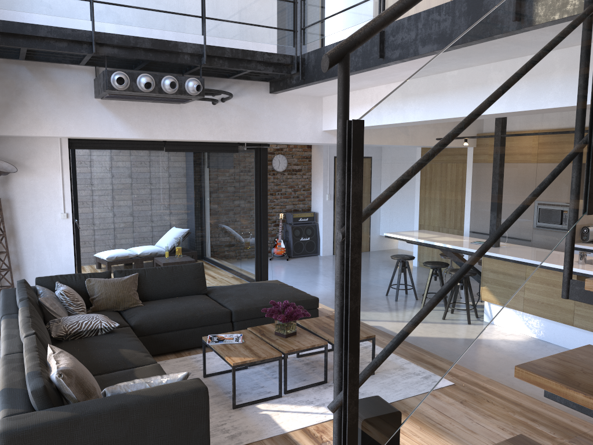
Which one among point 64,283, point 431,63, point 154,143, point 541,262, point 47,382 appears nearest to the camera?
point 431,63

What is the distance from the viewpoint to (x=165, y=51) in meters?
5.21

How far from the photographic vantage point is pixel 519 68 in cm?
121

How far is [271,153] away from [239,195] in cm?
363

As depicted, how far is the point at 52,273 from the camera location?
5923mm

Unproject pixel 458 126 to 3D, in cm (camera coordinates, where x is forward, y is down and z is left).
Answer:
(114, -23, -36)

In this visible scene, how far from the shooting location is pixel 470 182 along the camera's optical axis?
1175mm

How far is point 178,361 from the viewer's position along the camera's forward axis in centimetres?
463

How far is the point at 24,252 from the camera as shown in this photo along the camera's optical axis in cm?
575

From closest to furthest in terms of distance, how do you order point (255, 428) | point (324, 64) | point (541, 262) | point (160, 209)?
point (324, 64) → point (541, 262) → point (255, 428) → point (160, 209)

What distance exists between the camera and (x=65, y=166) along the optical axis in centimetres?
586

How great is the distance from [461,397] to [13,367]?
3.11 metres

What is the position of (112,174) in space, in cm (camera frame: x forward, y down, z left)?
(682, -74, 245)

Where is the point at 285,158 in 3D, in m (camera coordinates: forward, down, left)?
(10.80, -1.51, 0.24)

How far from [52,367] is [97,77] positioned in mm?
3494

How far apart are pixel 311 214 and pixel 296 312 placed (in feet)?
22.5

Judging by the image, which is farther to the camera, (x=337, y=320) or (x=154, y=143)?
(x=154, y=143)

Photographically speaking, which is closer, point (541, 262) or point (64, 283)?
point (541, 262)

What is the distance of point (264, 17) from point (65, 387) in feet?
14.6

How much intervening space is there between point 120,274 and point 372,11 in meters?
3.52

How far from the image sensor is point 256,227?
732cm

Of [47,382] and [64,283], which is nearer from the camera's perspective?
[47,382]

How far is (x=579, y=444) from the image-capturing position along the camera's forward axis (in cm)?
329
